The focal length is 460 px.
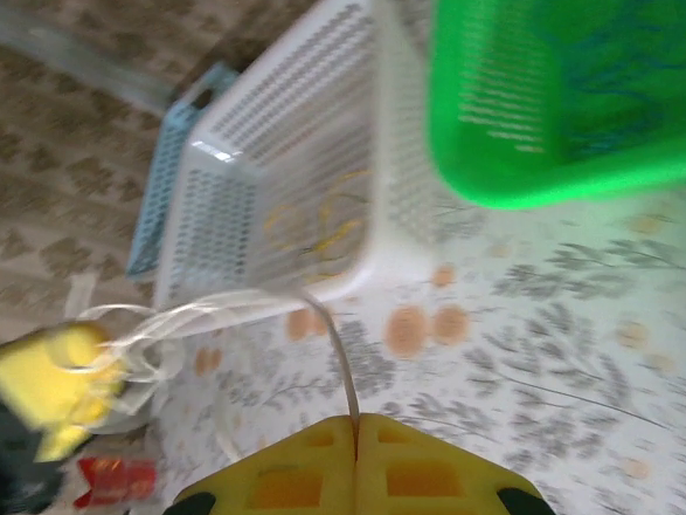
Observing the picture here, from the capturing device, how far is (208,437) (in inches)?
21.48

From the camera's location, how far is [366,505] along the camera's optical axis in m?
0.060

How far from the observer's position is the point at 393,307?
0.376 metres

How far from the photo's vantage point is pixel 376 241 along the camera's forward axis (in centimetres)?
25.7

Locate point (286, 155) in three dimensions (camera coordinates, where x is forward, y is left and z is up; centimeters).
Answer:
(55.5, 6.8, 12.3)

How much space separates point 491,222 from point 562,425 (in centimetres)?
14.1

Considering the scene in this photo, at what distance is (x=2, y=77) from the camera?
69.2 centimetres

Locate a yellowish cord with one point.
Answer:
(323, 219)

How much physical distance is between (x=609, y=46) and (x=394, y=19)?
0.139 meters

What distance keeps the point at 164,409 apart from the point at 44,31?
0.607m

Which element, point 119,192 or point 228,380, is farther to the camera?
point 119,192

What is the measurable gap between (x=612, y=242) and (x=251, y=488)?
10.25 inches

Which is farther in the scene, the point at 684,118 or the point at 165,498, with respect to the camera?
the point at 165,498

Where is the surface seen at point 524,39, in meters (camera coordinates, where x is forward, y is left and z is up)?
(0.305, -0.122, 0.147)

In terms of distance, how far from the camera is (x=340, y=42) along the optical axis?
407 mm

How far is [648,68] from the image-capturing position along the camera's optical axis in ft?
0.875

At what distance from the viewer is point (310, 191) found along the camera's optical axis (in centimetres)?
51.0

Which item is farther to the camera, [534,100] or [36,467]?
[534,100]
